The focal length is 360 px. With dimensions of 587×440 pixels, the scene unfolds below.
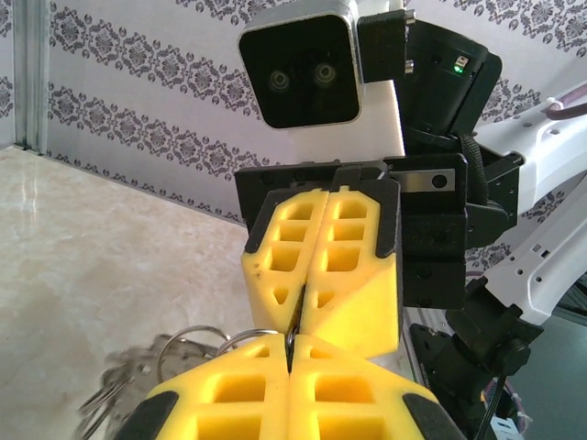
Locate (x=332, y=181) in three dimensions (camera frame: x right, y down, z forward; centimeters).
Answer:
(1.9, -1.8, 15.5)

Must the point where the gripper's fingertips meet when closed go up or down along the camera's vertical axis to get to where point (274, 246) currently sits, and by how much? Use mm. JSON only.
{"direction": "up", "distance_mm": 26}

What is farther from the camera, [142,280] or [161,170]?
[161,170]

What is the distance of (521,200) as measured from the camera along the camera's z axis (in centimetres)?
26.0

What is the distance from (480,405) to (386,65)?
46.5 centimetres

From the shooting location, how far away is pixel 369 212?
0.124 meters

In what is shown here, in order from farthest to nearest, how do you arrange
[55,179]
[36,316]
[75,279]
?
[55,179] > [75,279] > [36,316]

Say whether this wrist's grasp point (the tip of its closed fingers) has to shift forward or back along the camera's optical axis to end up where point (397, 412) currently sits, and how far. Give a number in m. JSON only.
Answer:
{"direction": "back", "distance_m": 0.035}

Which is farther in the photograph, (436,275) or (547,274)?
(547,274)

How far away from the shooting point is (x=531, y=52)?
0.569 metres

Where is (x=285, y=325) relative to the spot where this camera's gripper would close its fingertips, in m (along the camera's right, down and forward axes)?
(-0.001, -0.006, 0.005)

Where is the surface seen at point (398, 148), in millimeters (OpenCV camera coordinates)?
(49, -33, 159)

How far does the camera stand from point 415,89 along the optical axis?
0.198 m

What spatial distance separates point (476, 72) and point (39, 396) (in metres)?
0.401

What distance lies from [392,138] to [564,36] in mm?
611

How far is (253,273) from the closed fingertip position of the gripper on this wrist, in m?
0.031

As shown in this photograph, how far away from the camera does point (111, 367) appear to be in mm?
341

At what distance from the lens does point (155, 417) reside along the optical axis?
0.058 metres

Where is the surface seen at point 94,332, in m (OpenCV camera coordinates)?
(-0.197, 0.112, 0.367)

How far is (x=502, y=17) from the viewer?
551 millimetres

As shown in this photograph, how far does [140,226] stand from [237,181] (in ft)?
1.402

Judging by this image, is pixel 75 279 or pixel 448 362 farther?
pixel 448 362

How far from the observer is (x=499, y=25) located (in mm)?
556

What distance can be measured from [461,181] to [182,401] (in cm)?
13.6

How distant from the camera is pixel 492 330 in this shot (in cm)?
38.7

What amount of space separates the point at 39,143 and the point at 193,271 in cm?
46.3

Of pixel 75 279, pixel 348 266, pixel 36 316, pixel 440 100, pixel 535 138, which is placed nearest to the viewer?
pixel 348 266
